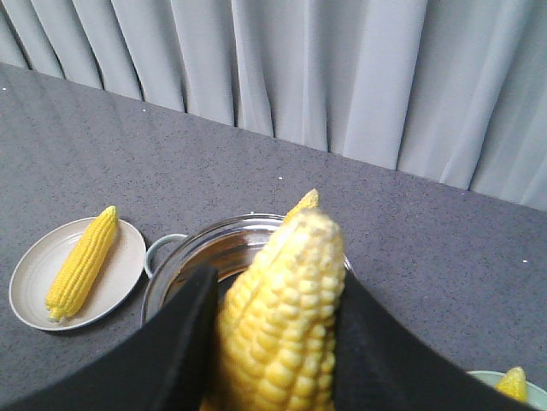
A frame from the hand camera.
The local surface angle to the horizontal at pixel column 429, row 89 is 89°.
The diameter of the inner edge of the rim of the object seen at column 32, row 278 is 18.8 centimeters.
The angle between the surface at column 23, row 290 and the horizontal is 33°.
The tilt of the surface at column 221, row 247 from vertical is 15°.
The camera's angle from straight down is 43°.
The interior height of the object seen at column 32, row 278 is 1.7 centimeters.
